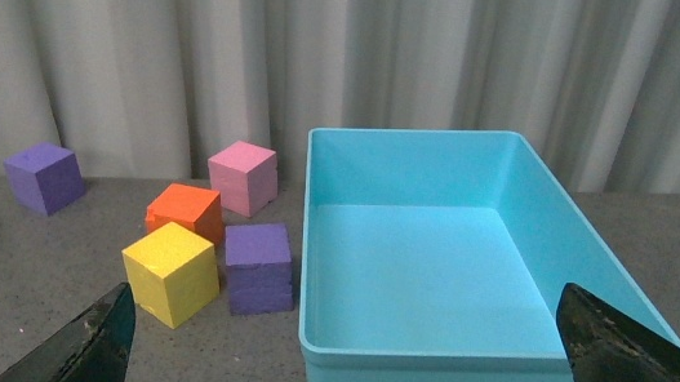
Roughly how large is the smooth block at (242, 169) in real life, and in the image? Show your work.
Actual size ≈ 9.1 cm
Edges: (242, 141), (242, 213)
Size in the image = 213 - 141 = 72 px
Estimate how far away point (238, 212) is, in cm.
62.4
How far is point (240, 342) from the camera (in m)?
0.445
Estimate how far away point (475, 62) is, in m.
0.640
